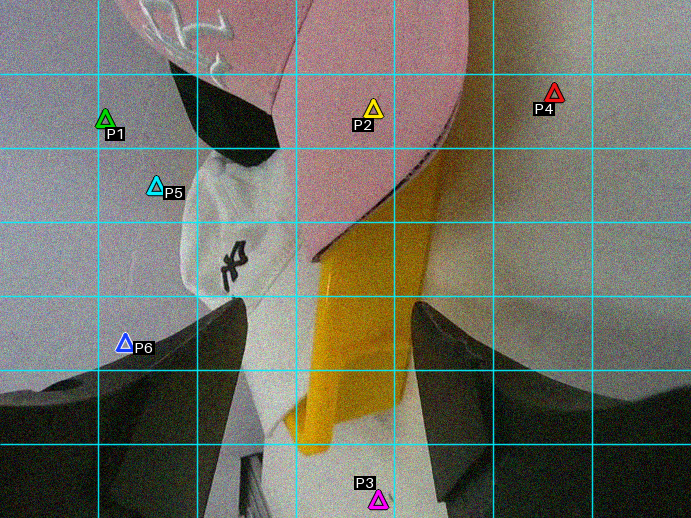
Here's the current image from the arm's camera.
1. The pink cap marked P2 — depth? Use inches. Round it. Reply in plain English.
Relative to the camera, the pink cap marked P2 sits at a depth of 6 inches.
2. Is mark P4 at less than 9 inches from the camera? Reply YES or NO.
YES.
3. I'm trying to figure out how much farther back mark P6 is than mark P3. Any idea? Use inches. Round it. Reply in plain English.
In this image, mark P6 is behind mark P3 by roughly 7 inches.
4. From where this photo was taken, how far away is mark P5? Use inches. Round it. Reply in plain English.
The range from the camera to mark P5 is 17 inches.
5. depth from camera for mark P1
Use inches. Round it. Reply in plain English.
Mark P1 lies at roughly 15 inches from the camera.
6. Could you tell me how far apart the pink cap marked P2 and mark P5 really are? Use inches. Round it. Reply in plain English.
A straight line from the pink cap marked P2 to mark P5 would be 14 inches long.
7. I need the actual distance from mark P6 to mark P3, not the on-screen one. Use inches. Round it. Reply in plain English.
The Euclidean distance from mark P6 to mark P3 measures 13 inches.
